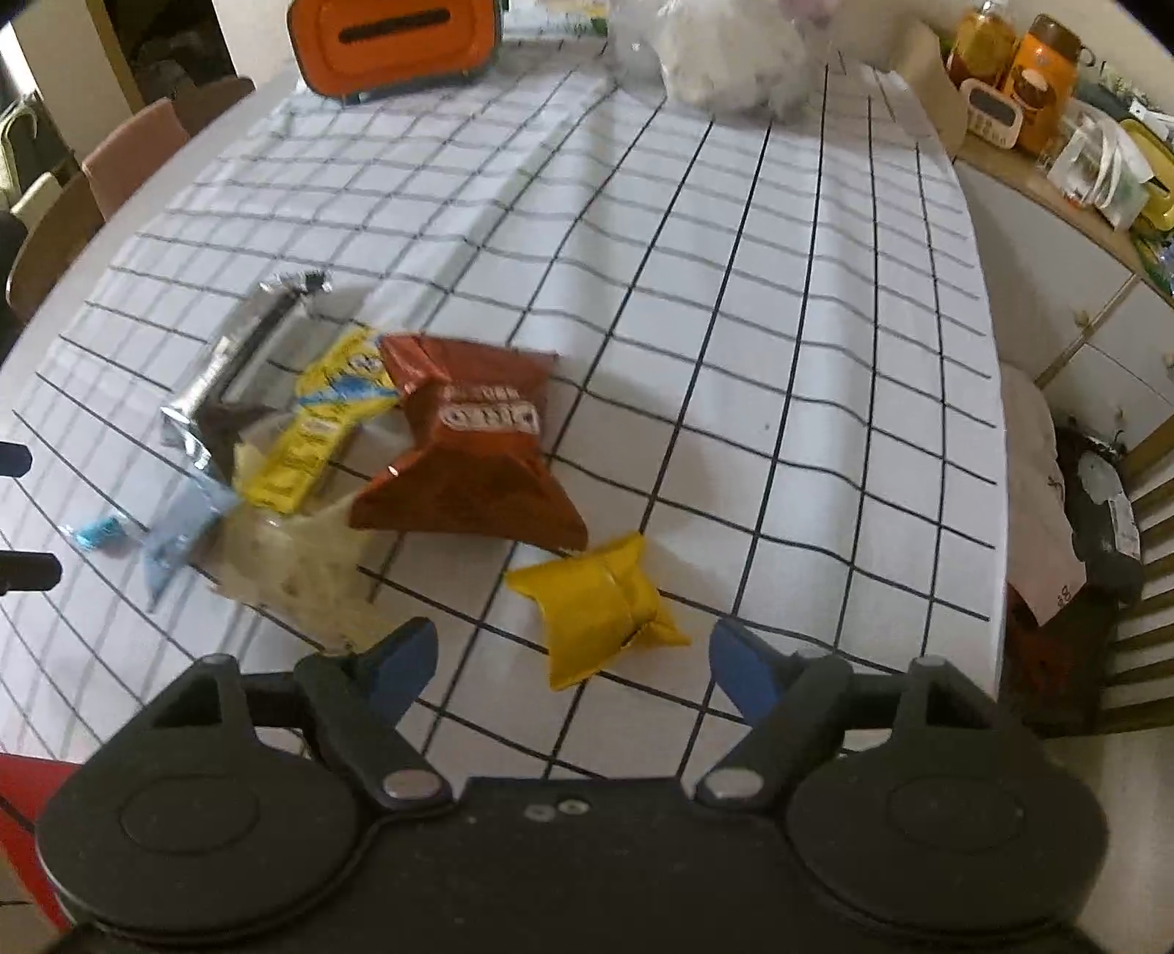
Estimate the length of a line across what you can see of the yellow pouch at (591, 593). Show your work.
Physical span ~ 3.9 cm
Opposite edges: (578, 555), (614, 657)
Apparent span = sqrt((614 - 578)**2 + (657 - 555)**2) = 108 px
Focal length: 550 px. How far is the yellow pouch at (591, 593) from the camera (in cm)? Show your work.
Distance from the camera = focal length * physical span / apparent span = 550 * 3.9 / 108 = 19.9 cm
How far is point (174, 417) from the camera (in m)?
0.229
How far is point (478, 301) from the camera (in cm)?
27.6
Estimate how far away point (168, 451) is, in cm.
24.0
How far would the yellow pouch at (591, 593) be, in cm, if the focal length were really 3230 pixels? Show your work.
Distance from the camera = focal length * physical span / apparent span = 3230 * 3.9 / 108 = 116.6 cm
